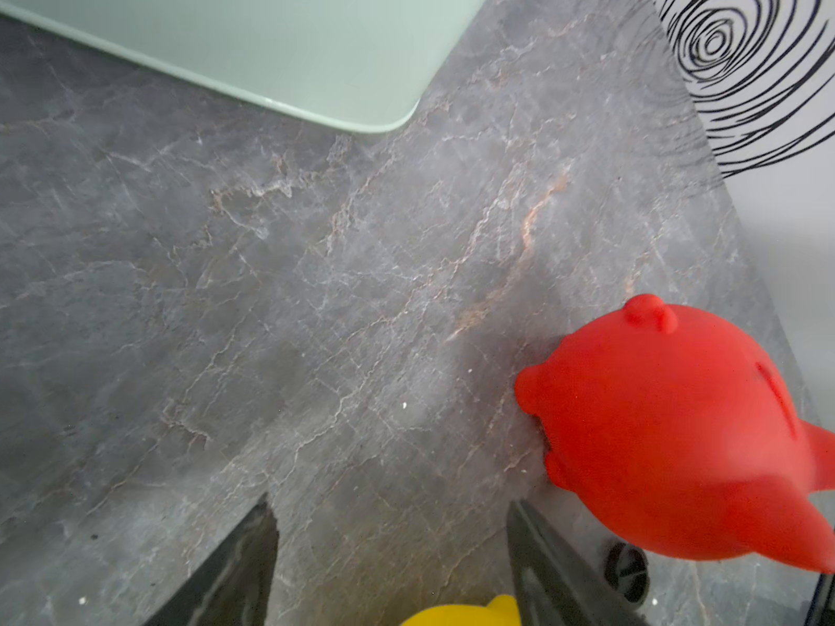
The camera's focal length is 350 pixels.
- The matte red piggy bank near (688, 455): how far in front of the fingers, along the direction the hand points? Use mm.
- approx. 40 mm
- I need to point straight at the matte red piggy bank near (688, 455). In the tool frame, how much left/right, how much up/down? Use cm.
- 12.0 cm to the right, 2.2 cm down
